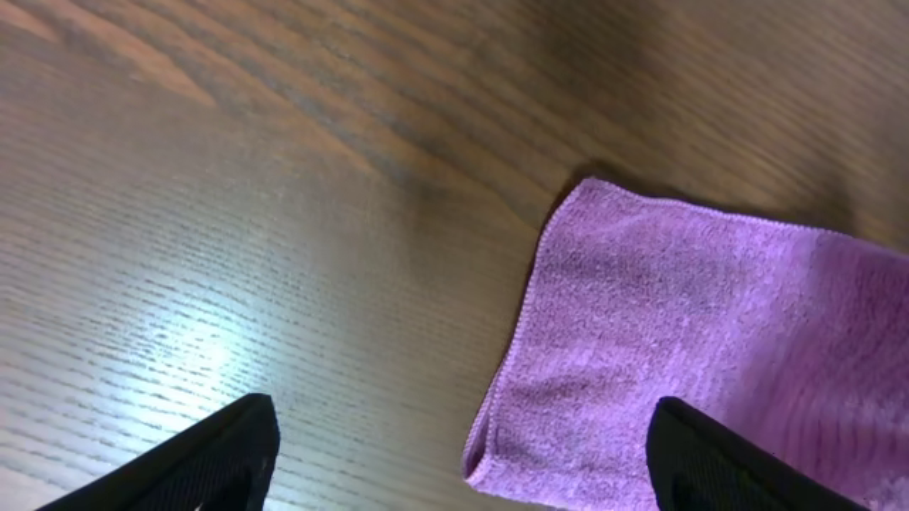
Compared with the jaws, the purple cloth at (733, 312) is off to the right.
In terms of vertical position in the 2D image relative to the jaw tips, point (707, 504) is further down.
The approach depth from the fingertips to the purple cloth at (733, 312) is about 140 mm.
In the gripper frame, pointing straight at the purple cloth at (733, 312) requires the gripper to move down.
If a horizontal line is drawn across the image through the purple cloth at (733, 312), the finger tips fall below it.
